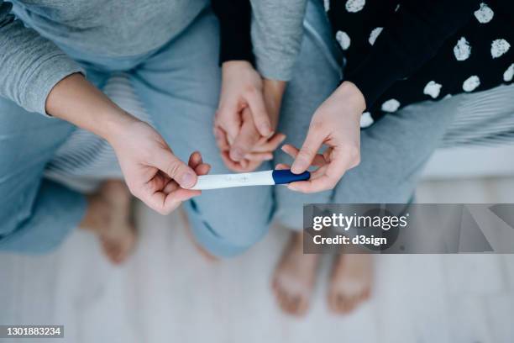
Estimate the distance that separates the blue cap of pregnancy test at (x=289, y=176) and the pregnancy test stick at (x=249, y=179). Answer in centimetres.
4.2

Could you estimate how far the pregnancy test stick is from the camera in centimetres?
67.9

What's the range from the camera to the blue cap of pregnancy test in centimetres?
68.3

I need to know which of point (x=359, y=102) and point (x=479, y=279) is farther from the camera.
point (x=479, y=279)

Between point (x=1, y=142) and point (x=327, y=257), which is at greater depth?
point (x=327, y=257)

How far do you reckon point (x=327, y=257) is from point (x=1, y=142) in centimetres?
49.2

